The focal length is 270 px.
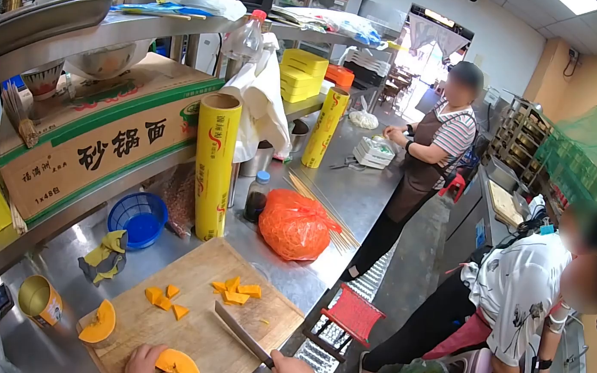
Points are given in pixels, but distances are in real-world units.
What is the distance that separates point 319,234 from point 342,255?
14.9 centimetres

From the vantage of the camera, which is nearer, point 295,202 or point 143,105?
point 143,105

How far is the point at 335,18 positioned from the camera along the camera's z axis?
0.900 meters

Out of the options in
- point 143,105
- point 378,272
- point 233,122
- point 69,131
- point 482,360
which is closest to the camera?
point 69,131

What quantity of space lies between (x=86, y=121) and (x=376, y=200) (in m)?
1.125

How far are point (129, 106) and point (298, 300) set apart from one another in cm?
60.8

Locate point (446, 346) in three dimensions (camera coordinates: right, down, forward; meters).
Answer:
(0.546, 0.574, 0.717)

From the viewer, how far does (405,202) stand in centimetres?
150.1

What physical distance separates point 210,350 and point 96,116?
1.682 ft

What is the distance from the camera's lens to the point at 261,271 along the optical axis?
2.246ft

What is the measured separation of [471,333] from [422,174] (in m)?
0.973

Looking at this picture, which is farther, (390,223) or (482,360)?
(390,223)

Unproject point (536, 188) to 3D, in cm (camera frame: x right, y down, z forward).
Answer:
(286.0, -1.3, 219.6)

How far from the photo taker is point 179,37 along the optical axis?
60.1 centimetres

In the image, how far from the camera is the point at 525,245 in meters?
0.552

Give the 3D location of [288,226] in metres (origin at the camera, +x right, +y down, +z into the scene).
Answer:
(-0.029, 0.114, 0.753)

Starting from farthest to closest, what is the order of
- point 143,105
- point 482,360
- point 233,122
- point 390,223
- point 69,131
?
point 390,223, point 482,360, point 233,122, point 143,105, point 69,131

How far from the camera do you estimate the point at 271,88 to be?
0.578 meters

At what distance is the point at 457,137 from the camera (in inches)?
47.33

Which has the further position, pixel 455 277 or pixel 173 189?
pixel 455 277

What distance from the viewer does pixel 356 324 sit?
1.195 m

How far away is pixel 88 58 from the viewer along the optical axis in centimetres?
37.9

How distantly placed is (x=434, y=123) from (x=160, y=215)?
1432 millimetres
